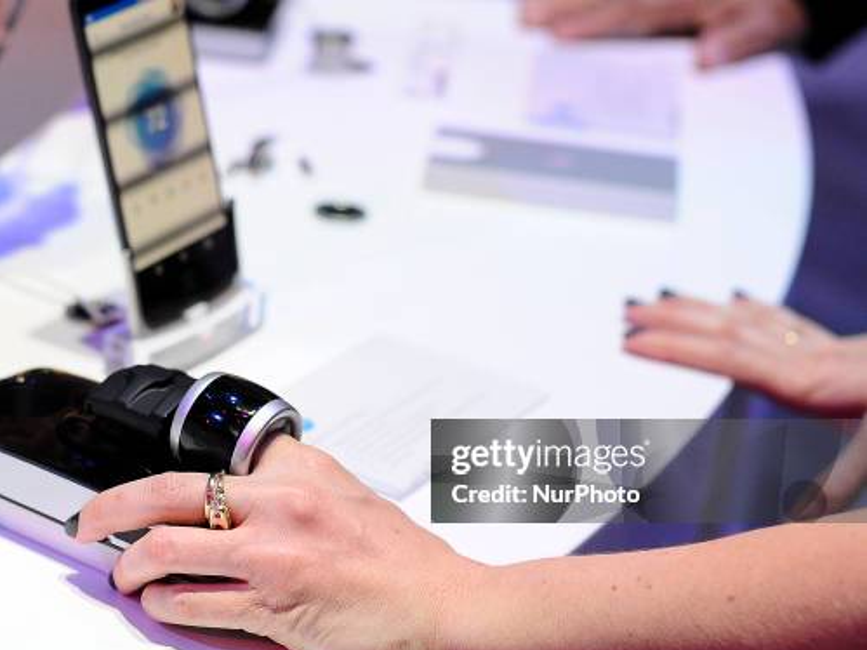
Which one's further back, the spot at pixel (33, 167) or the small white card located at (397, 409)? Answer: spot at pixel (33, 167)
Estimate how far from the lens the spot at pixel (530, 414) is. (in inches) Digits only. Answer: 36.4
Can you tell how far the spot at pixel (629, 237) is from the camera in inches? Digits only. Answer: 43.7
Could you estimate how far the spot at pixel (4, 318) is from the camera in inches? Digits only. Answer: 38.8
